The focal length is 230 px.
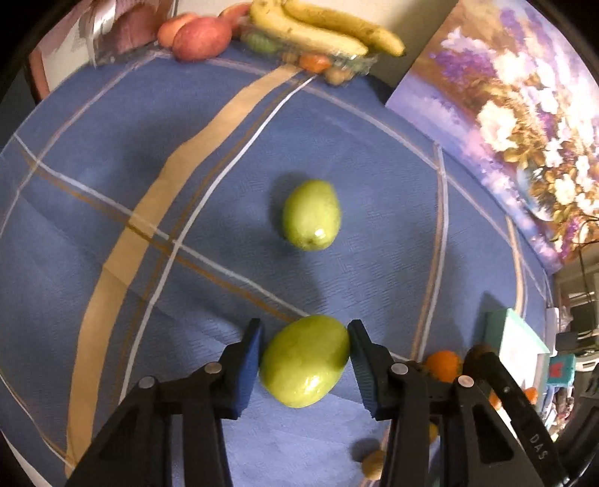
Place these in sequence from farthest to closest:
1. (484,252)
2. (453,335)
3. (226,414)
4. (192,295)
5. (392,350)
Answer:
(484,252), (453,335), (392,350), (192,295), (226,414)

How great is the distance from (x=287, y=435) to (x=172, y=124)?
0.255 meters

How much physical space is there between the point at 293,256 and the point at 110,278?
0.412 ft

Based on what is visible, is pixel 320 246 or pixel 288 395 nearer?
pixel 288 395

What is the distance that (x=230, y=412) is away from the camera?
61mm

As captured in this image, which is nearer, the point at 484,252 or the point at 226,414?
the point at 226,414

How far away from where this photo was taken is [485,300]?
7.95 inches

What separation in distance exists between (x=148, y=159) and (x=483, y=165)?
42.2 centimetres

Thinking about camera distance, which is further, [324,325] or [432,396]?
[324,325]

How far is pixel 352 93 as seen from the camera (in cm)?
23.4

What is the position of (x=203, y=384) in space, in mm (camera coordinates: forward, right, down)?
(64, -33, 41)

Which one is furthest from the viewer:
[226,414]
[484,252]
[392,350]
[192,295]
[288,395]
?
[484,252]

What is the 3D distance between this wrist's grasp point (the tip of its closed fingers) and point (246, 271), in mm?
46

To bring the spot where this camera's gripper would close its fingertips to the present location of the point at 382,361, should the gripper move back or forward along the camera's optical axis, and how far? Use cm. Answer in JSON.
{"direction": "back", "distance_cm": 5.2}

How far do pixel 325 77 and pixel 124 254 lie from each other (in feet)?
0.949

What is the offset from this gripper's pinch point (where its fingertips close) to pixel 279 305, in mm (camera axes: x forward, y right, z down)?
(9, -14, -9)

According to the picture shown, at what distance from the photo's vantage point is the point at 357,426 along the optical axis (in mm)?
131

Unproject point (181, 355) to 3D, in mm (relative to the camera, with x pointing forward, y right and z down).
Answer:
(114, -71, 54)

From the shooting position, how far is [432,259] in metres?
0.188

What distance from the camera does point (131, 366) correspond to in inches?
3.97

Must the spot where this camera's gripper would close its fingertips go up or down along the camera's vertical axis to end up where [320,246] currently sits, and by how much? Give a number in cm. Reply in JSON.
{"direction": "up", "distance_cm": 4.5}

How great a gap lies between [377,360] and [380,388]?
0.014 metres

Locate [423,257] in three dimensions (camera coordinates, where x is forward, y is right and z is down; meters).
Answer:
(0.185, 0.108, -0.005)

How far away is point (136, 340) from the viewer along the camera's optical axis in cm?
10.7

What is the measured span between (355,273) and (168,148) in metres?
0.176

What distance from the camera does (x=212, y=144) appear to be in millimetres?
155

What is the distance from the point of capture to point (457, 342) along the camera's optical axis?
0.176 meters
